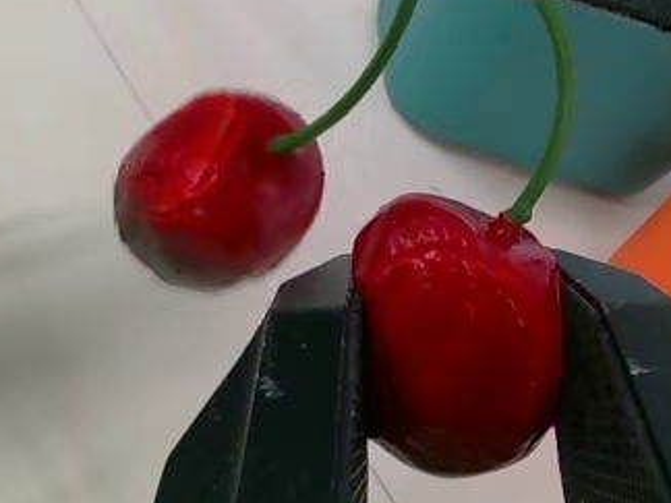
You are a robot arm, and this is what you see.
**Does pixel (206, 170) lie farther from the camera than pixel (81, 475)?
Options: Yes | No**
No

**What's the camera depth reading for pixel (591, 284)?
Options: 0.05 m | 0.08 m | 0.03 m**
0.08 m

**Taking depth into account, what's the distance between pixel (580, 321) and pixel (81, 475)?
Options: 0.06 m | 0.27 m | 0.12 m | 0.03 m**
0.27 m

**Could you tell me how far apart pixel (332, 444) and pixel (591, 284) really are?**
0.03 m

